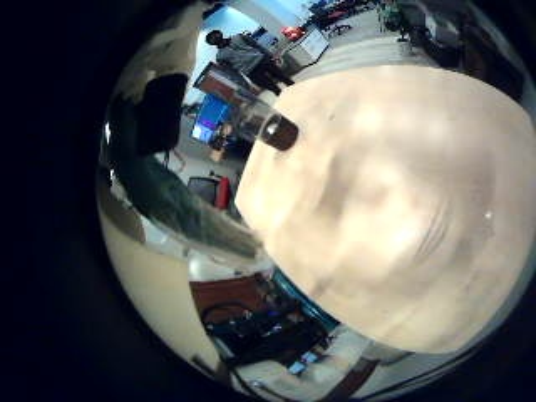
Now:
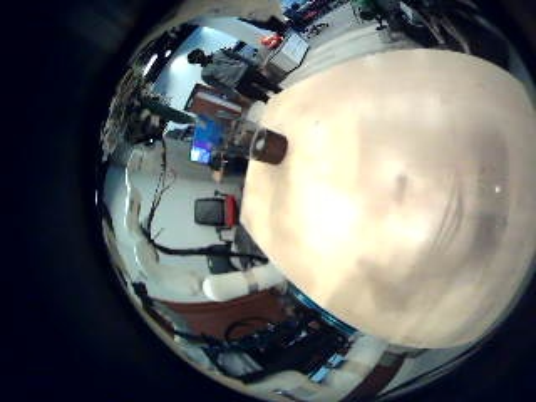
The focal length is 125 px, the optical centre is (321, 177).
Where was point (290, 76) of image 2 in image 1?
[304, 71]
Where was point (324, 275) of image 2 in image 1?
[312, 264]
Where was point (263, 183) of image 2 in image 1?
[266, 168]
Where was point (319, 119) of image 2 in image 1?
[330, 116]
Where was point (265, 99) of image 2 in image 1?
[276, 89]
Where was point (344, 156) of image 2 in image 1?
[349, 154]
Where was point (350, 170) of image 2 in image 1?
[354, 167]
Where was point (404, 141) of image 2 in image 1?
[407, 149]
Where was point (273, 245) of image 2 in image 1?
[267, 230]
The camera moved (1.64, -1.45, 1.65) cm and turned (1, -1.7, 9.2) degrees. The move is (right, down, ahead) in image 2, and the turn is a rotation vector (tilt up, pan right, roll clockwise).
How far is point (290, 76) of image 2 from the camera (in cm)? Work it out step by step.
Match in image 1: (304, 71)
Lens distortion: too large to triangulate
Depth ~ 206.1 cm
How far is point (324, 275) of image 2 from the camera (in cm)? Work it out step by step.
Match in image 1: (312, 264)
Lens distortion: too large to triangulate
Depth ~ 26.1 cm
